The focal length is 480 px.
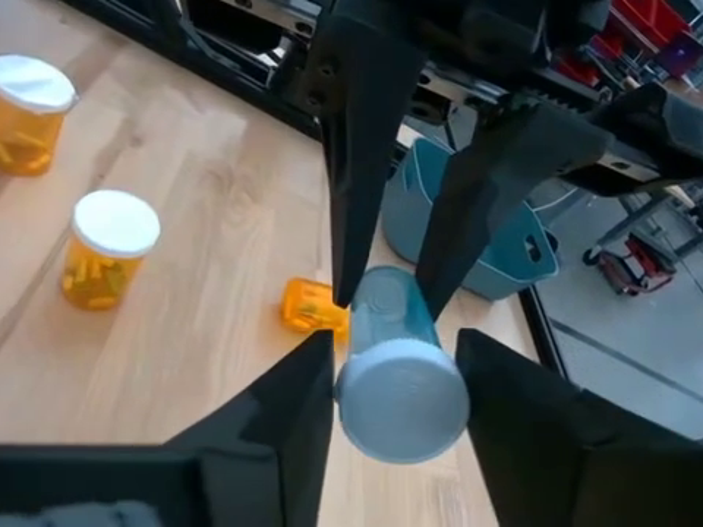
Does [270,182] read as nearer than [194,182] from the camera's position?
No

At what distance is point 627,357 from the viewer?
107.68 inches

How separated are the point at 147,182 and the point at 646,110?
13.59 inches

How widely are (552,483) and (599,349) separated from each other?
2.910 m

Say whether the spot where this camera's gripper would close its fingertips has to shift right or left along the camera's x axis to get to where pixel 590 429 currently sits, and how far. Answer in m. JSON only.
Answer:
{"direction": "right", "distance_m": 0.021}

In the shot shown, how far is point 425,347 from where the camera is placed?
0.093 metres

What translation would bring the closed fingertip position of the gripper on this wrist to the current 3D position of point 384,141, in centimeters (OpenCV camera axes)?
(0.0, -5.4, 2.8)

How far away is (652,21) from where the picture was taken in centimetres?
361.1

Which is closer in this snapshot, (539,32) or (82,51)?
(539,32)

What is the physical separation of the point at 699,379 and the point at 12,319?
3917 mm

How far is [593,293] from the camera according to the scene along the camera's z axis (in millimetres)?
3062

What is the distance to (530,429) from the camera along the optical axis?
0.071 metres

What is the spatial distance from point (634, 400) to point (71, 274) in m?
2.839

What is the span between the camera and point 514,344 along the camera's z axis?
0.540 metres

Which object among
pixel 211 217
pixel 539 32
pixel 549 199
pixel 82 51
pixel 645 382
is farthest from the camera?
pixel 549 199

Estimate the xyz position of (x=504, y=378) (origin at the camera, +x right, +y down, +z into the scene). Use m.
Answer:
(0.026, 0.019, 0.080)

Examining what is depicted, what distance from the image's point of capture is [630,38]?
3.695 metres

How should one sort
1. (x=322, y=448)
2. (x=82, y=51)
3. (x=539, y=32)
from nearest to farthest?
(x=322, y=448) < (x=539, y=32) < (x=82, y=51)

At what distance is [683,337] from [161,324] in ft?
13.518

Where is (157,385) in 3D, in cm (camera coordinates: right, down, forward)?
(-11.7, 7.4, 28.4)

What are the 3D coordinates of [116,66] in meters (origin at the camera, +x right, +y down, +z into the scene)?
(-0.222, -0.186, 0.444)

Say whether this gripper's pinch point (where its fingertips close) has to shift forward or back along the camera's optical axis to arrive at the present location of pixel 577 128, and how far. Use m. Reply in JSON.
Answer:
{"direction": "forward", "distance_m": 0.028}

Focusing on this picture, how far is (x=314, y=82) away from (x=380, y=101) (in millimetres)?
29

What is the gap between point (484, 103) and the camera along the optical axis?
0.525 feet

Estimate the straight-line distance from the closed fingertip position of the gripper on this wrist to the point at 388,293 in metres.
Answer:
0.023

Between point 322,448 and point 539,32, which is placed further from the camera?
point 539,32

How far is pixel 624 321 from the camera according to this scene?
10.009 ft
